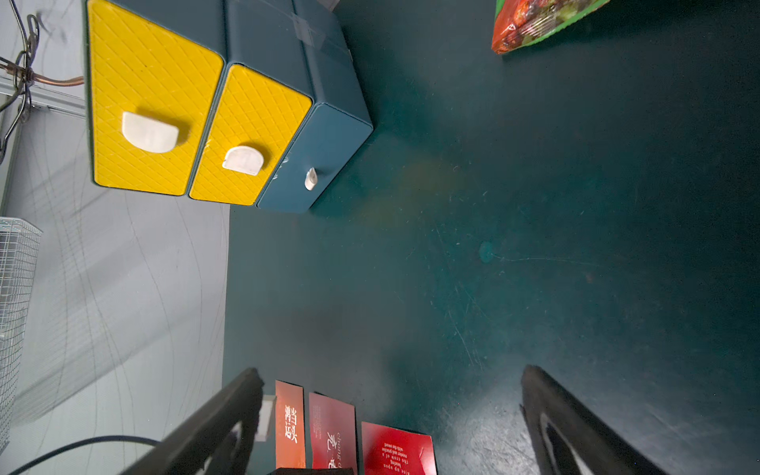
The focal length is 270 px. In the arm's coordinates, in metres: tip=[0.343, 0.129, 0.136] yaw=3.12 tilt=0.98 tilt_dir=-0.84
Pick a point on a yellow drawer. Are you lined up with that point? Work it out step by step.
Yellow drawer: at (154, 75)
Going straight down, the gripper lands at: (520, 340)
Error right in the picture ~ -0.161 m
Error up in the picture ~ 0.170 m
Picture right, in the arm's axes = (cos(yaw), sin(yaw)) = (cos(3.12), sin(3.12)) = (-1.000, 0.022)
Picture up, in the arm's axes = (-sin(yaw), cos(yaw)) = (-0.022, -1.000)
Move = error right * picture right + error up * picture up = -0.161 * (-1.000, 0.022) + 0.170 * (-0.022, -1.000) = (0.157, -0.174) m
New position = tip + move = (0.343, 0.129) + (0.157, -0.174) = (0.500, -0.045) m
Length of the move = sqrt(0.157**2 + (-0.174)**2) = 0.234 m
Lined up (within 0.02 m)? 0.234 >= 0.02, so no
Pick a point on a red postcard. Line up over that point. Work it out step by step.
Red postcard: at (397, 451)
Going straight down, the gripper lands at: (520, 340)
Error right in the picture ~ -0.120 m
Error up in the picture ~ -0.108 m
Picture right, in the arm's axes = (cos(yaw), sin(yaw)) = (cos(3.12), sin(3.12)) = (-1.000, 0.022)
Picture up, in the arm's axes = (-sin(yaw), cos(yaw)) = (-0.022, -1.000)
Move = error right * picture right + error up * picture up = -0.120 * (-1.000, 0.022) + (-0.108) * (-0.022, -1.000) = (0.122, 0.105) m
New position = tip + move = (0.343, 0.129) + (0.122, 0.105) = (0.465, 0.234) m
Length of the move = sqrt(0.122**2 + 0.105**2) = 0.161 m
Already lined up (within 0.02 m)? 0.161 >= 0.02, so no
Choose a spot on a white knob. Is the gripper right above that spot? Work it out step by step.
White knob: at (310, 182)
Going straight down, the gripper lands at: (520, 340)
Error right in the picture ~ -0.206 m
Error up in the picture ~ 0.149 m
Picture right, in the arm's axes = (cos(yaw), sin(yaw)) = (cos(3.12), sin(3.12)) = (-1.000, 0.022)
Picture up, in the arm's axes = (-sin(yaw), cos(yaw)) = (-0.022, -1.000)
Move = error right * picture right + error up * picture up = -0.206 * (-1.000, 0.022) + 0.149 * (-0.022, -1.000) = (0.203, -0.154) m
New position = tip + move = (0.343, 0.129) + (0.203, -0.154) = (0.546, -0.025) m
Length of the move = sqrt(0.203**2 + (-0.154)**2) = 0.255 m
Lined up (within 0.02 m)? 0.255 >= 0.02, so no
